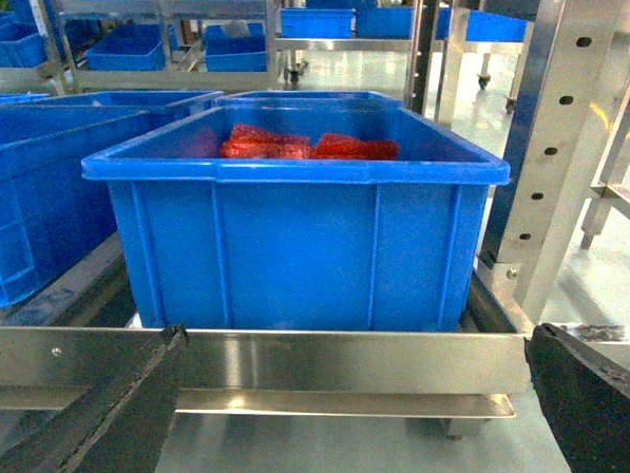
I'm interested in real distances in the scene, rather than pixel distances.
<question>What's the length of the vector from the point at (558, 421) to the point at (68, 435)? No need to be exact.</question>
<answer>0.09 m</answer>
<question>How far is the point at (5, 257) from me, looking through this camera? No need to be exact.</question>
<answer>0.43 m</answer>
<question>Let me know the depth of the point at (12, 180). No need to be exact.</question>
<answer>0.43 m</answer>
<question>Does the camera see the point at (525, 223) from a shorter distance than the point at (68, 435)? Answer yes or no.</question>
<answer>no</answer>
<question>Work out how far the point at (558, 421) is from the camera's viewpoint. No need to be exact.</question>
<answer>0.09 m</answer>
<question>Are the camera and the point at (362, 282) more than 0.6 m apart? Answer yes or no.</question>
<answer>no</answer>
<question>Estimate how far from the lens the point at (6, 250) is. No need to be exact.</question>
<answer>0.43 m</answer>
